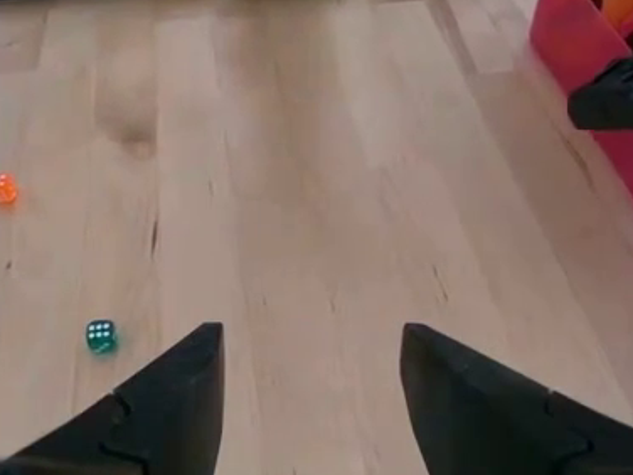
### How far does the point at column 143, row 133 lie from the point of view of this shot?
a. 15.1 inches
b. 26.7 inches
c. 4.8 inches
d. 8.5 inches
a. 15.1 inches

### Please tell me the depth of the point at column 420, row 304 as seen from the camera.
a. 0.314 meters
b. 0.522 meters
a. 0.314 meters

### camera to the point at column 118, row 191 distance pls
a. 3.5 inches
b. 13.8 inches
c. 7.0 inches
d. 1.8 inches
b. 13.8 inches

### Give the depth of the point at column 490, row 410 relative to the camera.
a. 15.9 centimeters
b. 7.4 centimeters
b. 7.4 centimeters

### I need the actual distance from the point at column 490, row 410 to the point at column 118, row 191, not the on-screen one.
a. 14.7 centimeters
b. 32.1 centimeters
b. 32.1 centimeters

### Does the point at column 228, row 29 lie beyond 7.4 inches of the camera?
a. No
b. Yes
b. Yes

